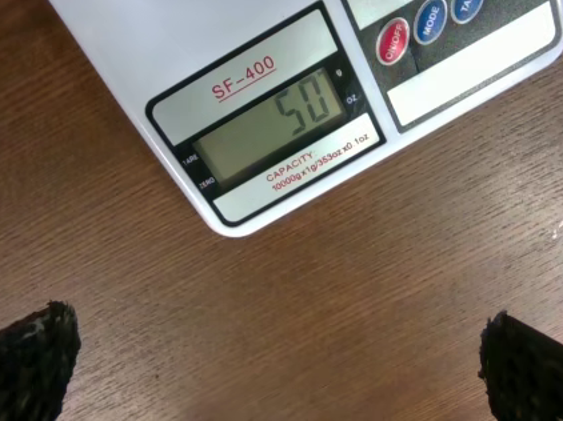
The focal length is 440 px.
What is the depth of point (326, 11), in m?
0.140
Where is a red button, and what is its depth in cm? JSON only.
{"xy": [391, 43], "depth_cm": 14.8}
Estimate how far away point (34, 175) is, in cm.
16.7
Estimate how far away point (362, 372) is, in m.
0.211
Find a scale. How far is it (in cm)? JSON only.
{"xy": [288, 53], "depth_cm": 14.4}
